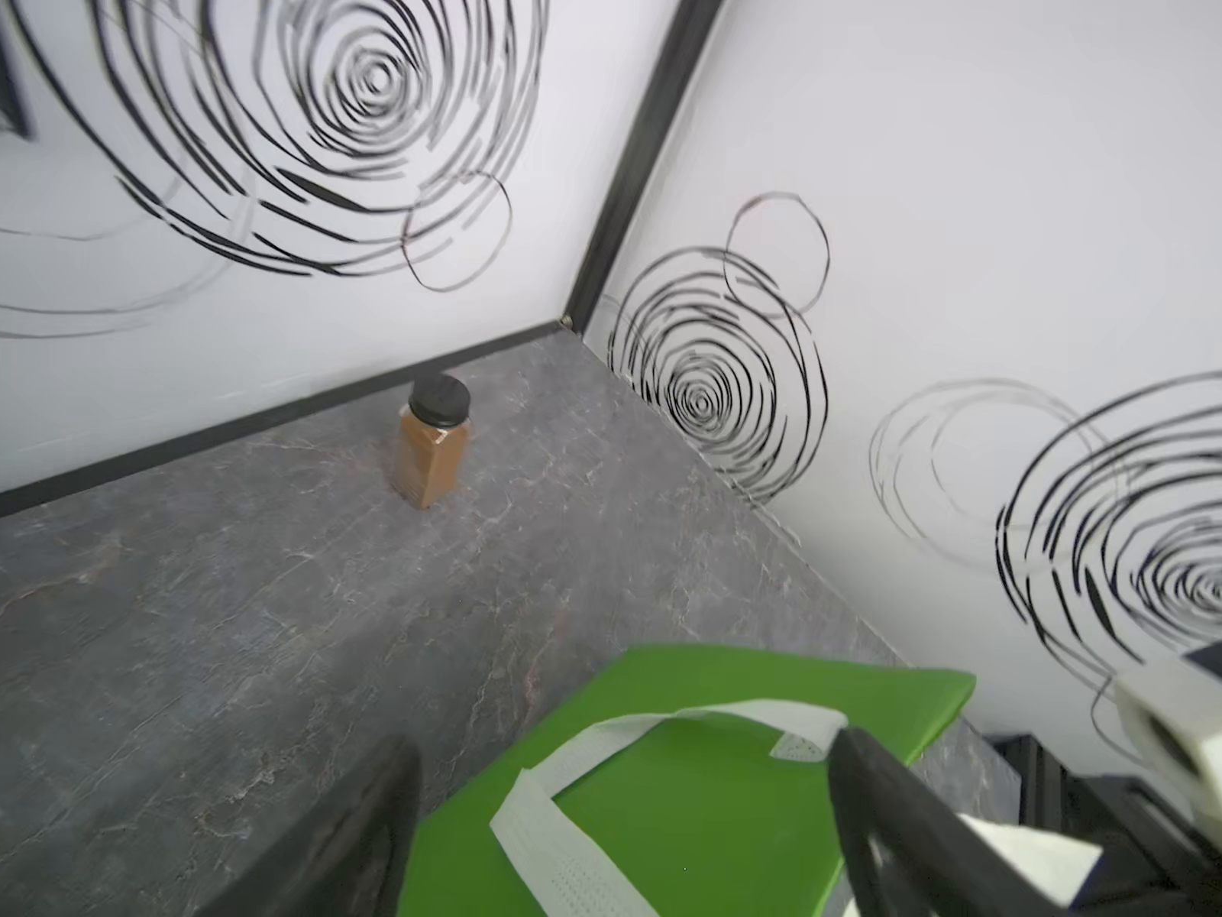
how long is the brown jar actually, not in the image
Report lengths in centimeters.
about 11.2 centimeters
